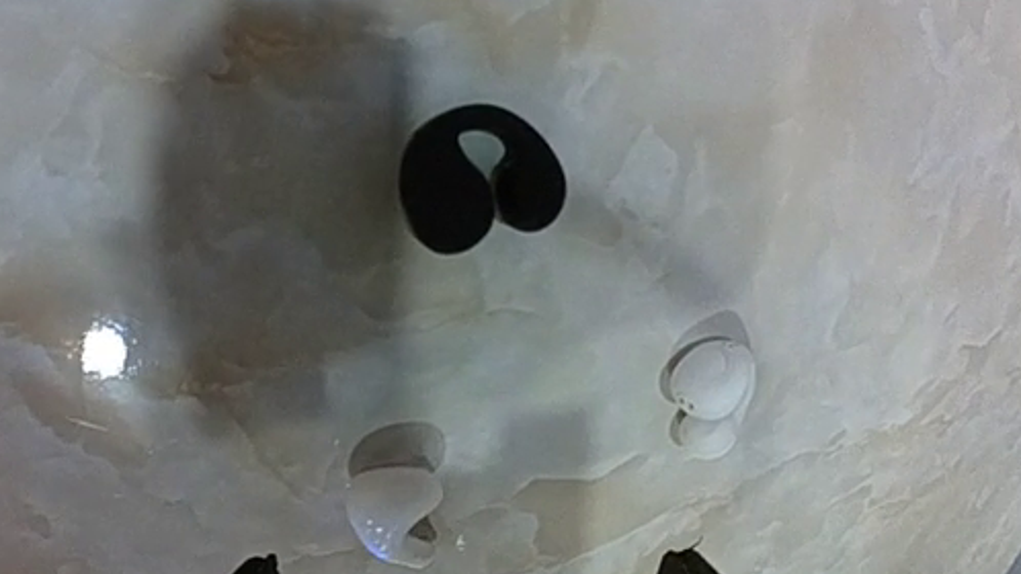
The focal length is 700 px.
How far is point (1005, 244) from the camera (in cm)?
17.5
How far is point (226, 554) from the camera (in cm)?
12.8
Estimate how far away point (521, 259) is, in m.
0.125
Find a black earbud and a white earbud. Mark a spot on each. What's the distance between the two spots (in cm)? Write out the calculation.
Black earbud: at (452, 203), depth ≈ 10.8 cm
White earbud: at (392, 501), depth ≈ 13.5 cm
Offset in the image plane ≈ 6.0 cm
Depth offset = 13.5 − 10.8 = 2.7 cm
Total distance = √(offset in the image plane² + depth offset²) = √(6.0² + 2.7²) = 6.6 cm
